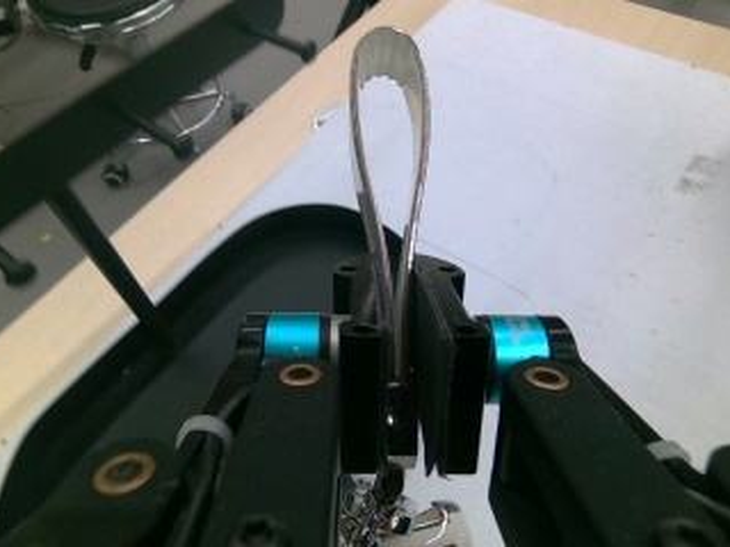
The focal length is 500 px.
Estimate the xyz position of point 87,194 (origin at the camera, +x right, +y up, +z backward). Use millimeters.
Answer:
(-713, 203, -1242)

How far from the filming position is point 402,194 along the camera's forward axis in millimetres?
398

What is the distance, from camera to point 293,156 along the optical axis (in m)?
0.42

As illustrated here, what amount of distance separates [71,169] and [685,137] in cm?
46.6

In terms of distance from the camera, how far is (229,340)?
32.8 cm

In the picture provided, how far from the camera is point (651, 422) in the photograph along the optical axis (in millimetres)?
302

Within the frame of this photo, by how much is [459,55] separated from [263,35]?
1.122 ft

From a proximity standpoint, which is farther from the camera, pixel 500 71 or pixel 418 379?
pixel 500 71

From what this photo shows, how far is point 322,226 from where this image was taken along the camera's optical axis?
373 millimetres

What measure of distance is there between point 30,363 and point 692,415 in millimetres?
435

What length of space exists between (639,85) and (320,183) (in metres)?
0.32

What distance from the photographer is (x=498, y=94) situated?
46.4 centimetres

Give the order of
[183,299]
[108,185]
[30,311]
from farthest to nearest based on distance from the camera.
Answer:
1. [108,185]
2. [30,311]
3. [183,299]

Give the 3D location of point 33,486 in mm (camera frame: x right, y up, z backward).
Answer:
(-189, -121, -272)

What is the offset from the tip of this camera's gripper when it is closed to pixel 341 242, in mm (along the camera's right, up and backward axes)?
(-24, 30, -256)

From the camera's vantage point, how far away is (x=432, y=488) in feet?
0.92

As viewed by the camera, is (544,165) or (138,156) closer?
(544,165)

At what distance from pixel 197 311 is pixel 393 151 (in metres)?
0.21

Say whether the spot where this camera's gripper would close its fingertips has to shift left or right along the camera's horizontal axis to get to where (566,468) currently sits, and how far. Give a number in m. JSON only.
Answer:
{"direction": "right", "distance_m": 0.017}

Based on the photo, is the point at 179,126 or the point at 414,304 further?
the point at 179,126

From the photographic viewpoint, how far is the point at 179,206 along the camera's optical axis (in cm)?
41.3

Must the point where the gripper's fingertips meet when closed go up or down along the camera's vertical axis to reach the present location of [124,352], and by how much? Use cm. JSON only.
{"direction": "down", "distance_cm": 4.2}

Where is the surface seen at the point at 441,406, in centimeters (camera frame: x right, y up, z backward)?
(1.2, -2.2, -8.2)

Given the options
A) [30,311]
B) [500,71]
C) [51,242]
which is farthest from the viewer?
[51,242]

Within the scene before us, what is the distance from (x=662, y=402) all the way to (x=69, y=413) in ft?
1.18

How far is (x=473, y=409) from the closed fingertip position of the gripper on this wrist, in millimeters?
37

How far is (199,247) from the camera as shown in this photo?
39.0 centimetres
